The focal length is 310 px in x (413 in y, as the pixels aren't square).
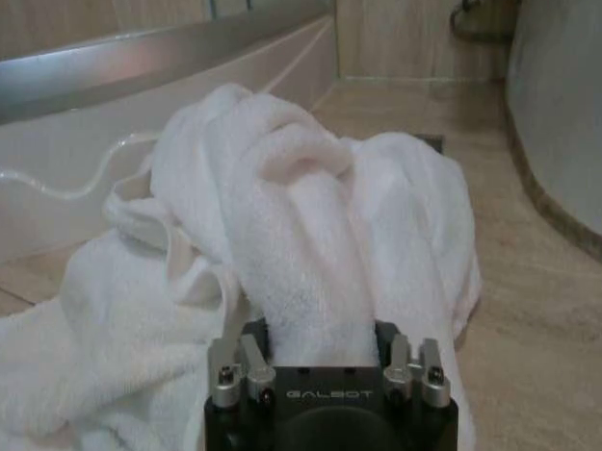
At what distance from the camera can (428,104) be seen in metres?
0.681

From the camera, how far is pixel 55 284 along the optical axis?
370mm

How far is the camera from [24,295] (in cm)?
35.7

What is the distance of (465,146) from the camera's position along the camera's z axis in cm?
53.1

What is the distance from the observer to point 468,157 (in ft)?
1.661
